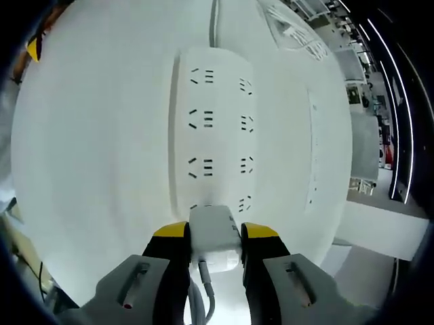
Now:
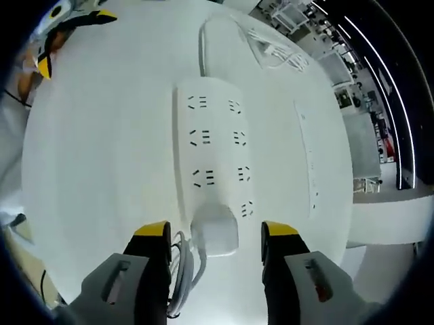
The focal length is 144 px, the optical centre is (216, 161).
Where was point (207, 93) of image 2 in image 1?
[215, 66]
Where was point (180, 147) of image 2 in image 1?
[177, 129]
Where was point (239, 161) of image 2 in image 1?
[244, 150]
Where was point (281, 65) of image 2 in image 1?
[299, 49]
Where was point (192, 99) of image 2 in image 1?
[196, 72]
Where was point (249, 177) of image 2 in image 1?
[251, 168]
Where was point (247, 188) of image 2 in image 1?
[248, 181]
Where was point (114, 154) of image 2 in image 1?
[101, 133]
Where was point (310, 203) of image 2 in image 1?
[307, 198]
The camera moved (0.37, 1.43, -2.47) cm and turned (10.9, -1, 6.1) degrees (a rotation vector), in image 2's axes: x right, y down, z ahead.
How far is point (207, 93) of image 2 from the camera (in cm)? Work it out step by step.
Match in image 1: (215, 66)
Lens distortion: too large to triangulate
Depth ~ 17.2 cm
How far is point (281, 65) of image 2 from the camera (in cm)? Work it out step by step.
Match in image 1: (299, 49)
Lens distortion: too large to triangulate
Depth ~ 32.3 cm
